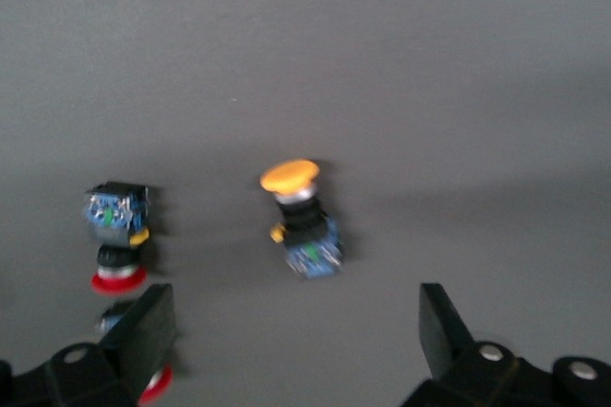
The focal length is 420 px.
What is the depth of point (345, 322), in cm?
33.7
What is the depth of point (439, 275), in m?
0.318
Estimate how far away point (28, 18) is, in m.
0.295
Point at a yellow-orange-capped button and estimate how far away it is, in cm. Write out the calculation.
Position in the image: (287, 178)
Edges: (265, 188), (317, 165)
Size in the image = sqrt((317 - 265)**2 + (188 - 165)**2) = 57 px
Real size ~ 3.9 cm
Depth = focal length * real size / size in the image = 420 * 3.9 / 57 = 28.7 cm
